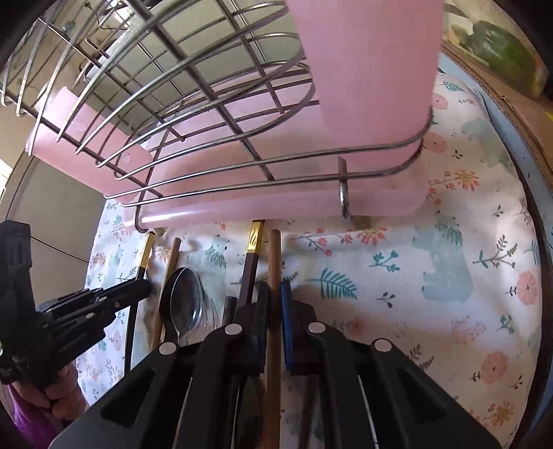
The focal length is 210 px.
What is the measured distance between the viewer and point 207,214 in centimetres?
13.7

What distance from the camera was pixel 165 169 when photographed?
16.7 cm

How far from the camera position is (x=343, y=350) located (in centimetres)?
6.6

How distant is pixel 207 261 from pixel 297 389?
11.0 cm

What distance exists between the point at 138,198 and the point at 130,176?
5.4cm

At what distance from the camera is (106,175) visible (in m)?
0.130

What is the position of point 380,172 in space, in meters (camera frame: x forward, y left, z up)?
(0.092, -0.051, 0.031)

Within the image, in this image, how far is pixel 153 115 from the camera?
131mm

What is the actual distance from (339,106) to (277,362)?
0.127 m

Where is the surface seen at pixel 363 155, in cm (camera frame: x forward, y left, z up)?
(8.9, -4.1, 3.8)

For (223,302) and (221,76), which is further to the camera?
(221,76)

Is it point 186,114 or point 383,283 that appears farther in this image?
point 383,283

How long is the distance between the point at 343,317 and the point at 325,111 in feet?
0.348

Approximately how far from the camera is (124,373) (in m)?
0.145

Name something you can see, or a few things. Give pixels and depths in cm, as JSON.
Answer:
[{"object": "plain wooden chopstick", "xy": [275, 256], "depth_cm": 12.7}]

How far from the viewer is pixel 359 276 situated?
0.117 m

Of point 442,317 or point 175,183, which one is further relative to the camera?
point 175,183

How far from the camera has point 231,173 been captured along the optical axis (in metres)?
0.132
